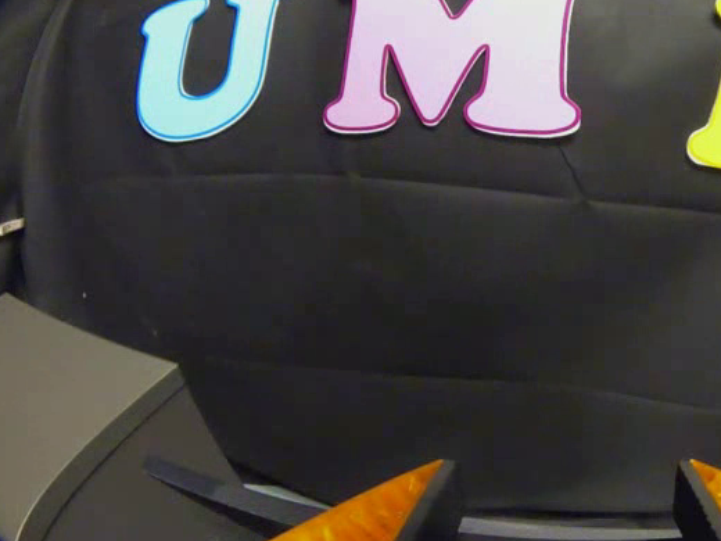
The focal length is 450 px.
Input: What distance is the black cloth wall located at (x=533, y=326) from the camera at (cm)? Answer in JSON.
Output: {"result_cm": 62.6}
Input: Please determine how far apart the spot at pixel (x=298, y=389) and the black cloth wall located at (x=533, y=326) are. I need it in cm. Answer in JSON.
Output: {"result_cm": 44.6}
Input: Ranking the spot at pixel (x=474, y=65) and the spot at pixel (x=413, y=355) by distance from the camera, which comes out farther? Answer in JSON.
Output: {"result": "spot at pixel (x=413, y=355)"}
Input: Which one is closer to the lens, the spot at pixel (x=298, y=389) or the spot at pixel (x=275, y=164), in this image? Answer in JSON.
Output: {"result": "spot at pixel (x=275, y=164)"}
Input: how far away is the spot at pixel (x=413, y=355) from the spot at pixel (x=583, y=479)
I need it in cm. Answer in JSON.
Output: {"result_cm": 43.5}
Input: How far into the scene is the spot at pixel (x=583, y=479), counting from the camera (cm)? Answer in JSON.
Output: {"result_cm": 70.6}
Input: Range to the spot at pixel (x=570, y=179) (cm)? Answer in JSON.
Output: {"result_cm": 53.5}
